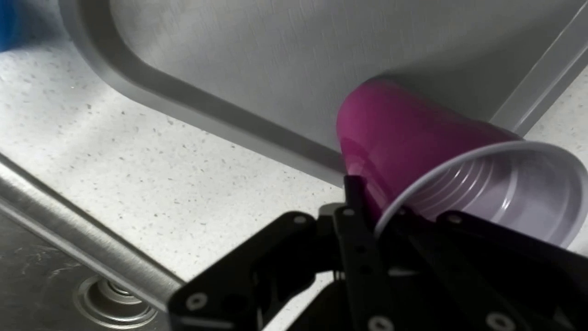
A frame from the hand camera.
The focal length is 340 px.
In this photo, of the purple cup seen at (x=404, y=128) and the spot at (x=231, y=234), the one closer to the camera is the purple cup seen at (x=404, y=128).
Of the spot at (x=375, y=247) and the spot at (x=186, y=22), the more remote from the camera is the spot at (x=186, y=22).
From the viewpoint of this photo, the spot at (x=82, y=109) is 8.9 inches away.
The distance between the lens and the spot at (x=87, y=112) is 9.0 inches.
